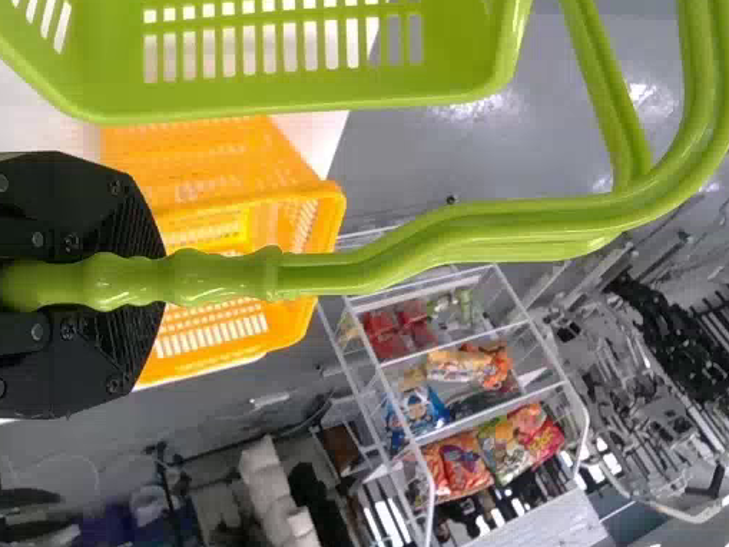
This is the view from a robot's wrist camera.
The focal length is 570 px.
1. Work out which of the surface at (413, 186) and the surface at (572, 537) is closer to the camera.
The surface at (572, 537)
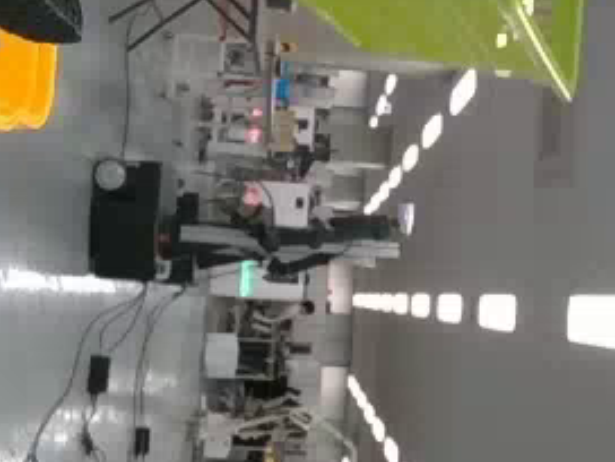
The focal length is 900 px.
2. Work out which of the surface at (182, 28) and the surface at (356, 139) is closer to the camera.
The surface at (182, 28)
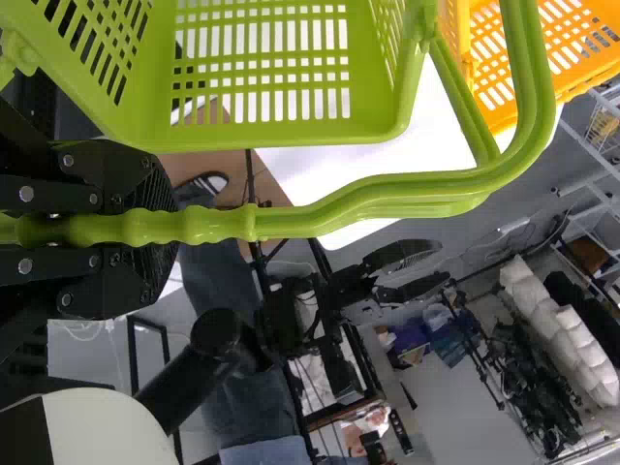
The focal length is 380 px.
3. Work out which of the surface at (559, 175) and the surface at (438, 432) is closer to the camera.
The surface at (559, 175)
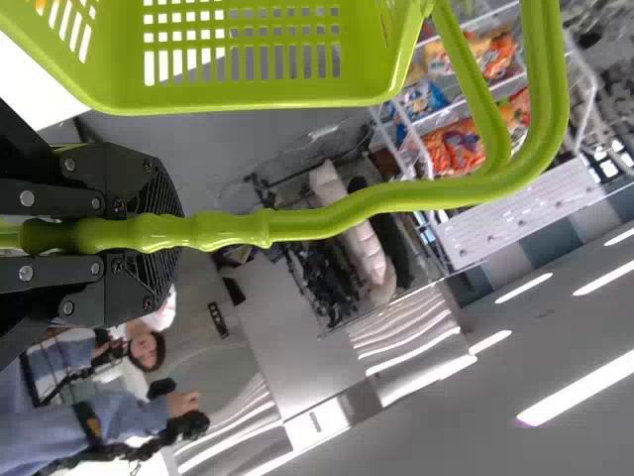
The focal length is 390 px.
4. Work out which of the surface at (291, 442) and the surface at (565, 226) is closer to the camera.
The surface at (291, 442)
